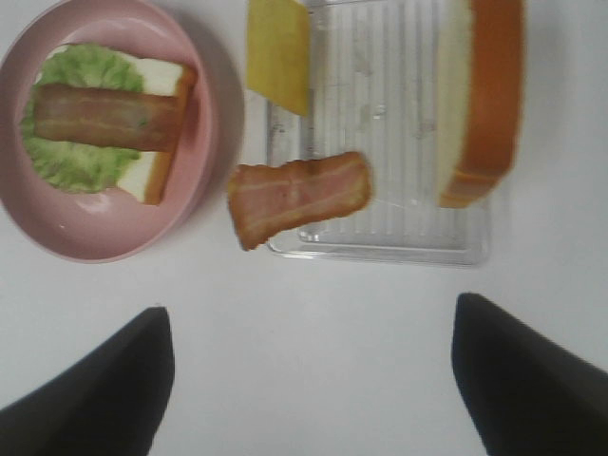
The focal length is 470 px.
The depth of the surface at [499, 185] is 31 cm.
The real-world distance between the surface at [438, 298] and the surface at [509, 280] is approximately 5 cm.
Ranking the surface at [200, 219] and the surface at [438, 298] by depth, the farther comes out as the surface at [200, 219].
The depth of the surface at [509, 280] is 30 cm.
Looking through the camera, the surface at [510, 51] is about 18 cm away.
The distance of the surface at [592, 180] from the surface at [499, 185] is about 5 cm.
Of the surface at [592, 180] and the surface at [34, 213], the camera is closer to the surface at [592, 180].
